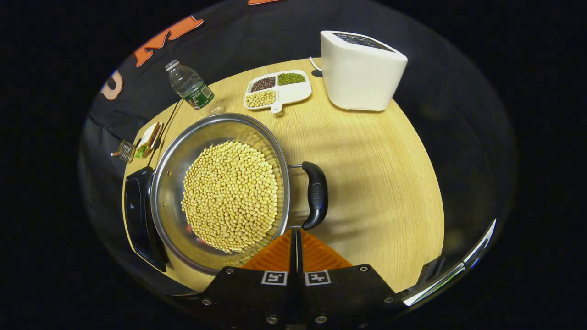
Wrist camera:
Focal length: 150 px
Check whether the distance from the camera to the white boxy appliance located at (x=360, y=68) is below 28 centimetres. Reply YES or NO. YES
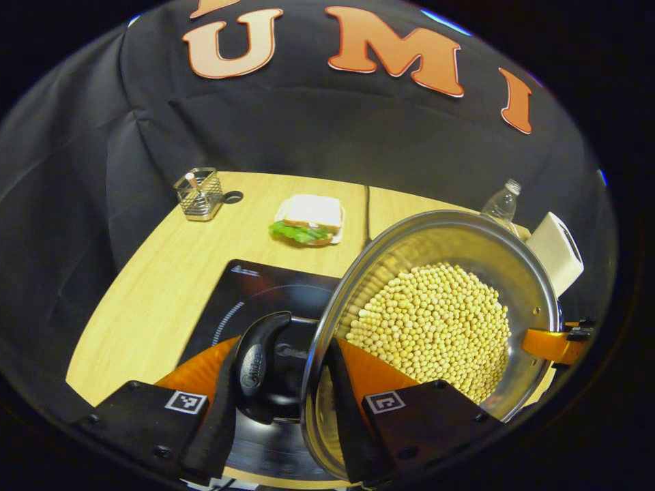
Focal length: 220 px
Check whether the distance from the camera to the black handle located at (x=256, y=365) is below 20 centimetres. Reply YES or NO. YES
